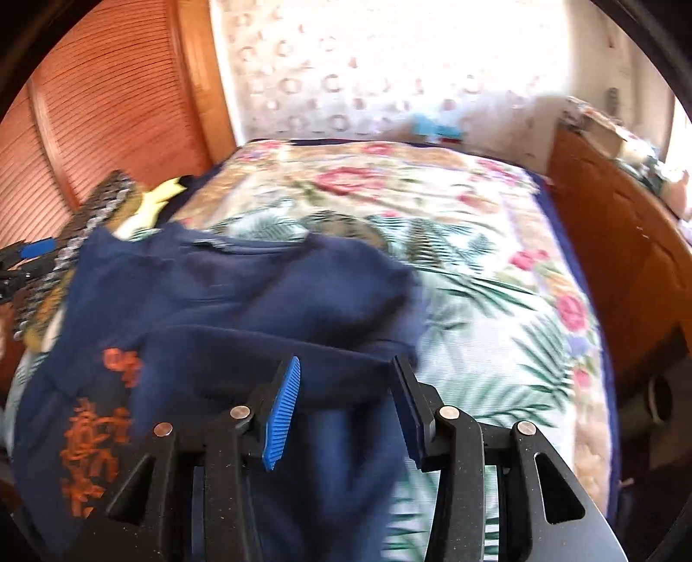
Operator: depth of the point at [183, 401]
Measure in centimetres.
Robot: The camera is 12.6 centimetres from the point at [183, 401].
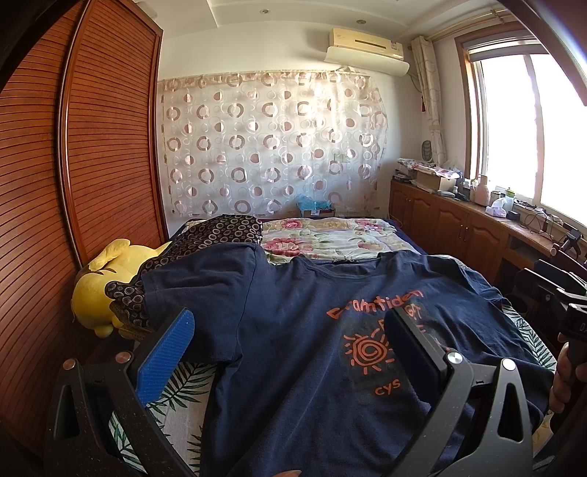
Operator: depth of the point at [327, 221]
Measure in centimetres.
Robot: The camera is 155.4 centimetres from the point at [327, 221].
